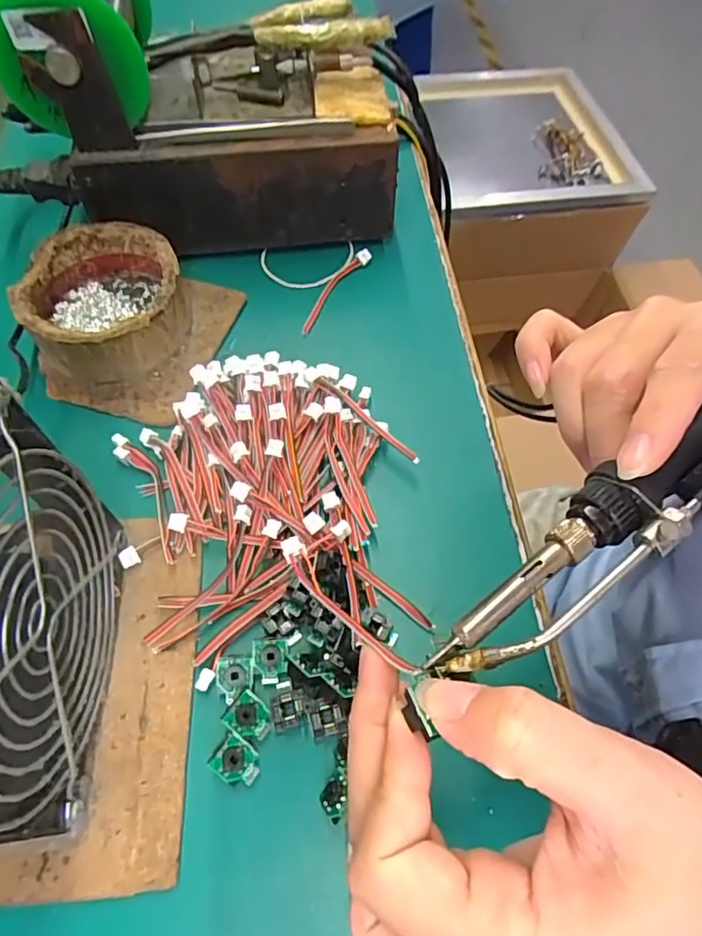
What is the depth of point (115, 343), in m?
0.29
